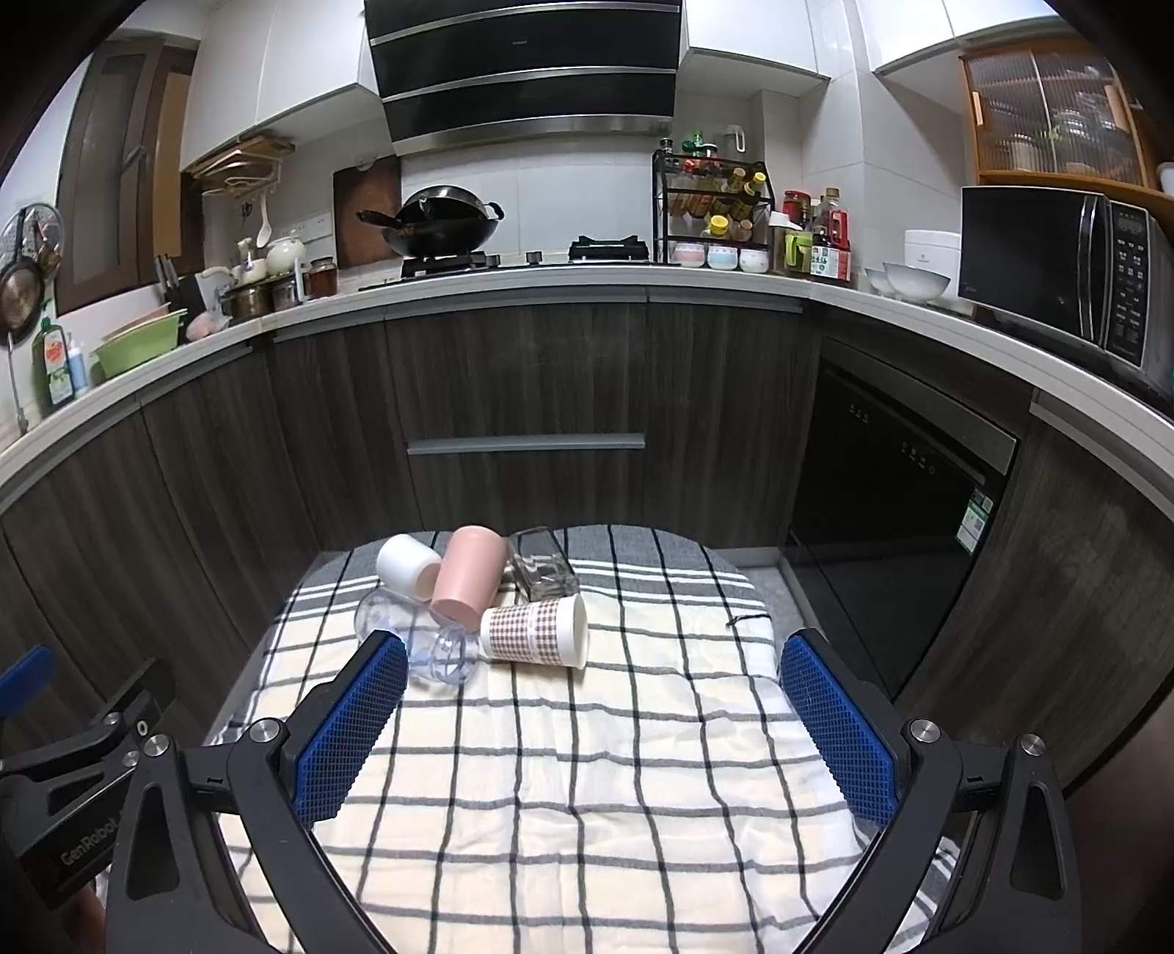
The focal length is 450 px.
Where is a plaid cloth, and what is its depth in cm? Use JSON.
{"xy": [650, 800], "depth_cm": 29.9}
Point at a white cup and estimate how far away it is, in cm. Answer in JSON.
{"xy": [405, 564], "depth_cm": 47.8}
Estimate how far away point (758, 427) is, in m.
1.026
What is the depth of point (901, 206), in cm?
74.8
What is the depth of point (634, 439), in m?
1.052
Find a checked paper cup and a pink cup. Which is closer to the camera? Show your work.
Checked paper cup: at (548, 630), depth ~ 39.4 cm
Pink cup: at (475, 558), depth ~ 47.7 cm
Compare the depths: 39.4 < 47.7
Closer to the camera: checked paper cup
